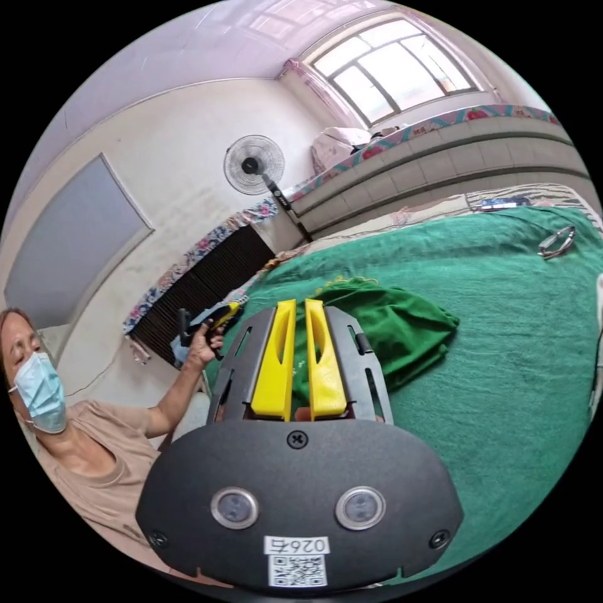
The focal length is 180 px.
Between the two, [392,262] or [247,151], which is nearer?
[392,262]

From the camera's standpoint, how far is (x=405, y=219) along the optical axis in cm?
61.8

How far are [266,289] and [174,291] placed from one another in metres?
0.814

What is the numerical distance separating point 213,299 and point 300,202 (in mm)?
1328

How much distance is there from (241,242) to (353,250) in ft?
4.007

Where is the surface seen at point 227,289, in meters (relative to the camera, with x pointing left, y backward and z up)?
(0.652, -1.468, 0.139)

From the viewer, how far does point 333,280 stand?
0.620m

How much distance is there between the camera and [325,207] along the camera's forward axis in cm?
162.2

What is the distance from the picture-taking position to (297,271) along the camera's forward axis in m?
0.896

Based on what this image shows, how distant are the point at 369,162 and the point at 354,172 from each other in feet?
0.520

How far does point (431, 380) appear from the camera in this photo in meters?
0.204

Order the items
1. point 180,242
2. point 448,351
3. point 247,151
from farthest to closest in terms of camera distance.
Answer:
point 180,242
point 247,151
point 448,351

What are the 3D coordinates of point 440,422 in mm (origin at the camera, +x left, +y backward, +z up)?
(-180, -155, -152)

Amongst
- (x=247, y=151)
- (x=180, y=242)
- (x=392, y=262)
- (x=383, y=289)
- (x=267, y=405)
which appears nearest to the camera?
(x=267, y=405)

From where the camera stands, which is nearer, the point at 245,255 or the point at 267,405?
the point at 267,405

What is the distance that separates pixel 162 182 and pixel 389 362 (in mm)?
2132

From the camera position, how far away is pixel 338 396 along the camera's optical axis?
63 millimetres

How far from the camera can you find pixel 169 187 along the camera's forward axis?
1.173 m

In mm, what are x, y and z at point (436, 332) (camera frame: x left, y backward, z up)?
(-217, -233, -44)

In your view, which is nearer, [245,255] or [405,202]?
[405,202]

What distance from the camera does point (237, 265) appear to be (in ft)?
4.963

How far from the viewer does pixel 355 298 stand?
40.0 cm

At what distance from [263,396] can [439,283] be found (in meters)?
0.402
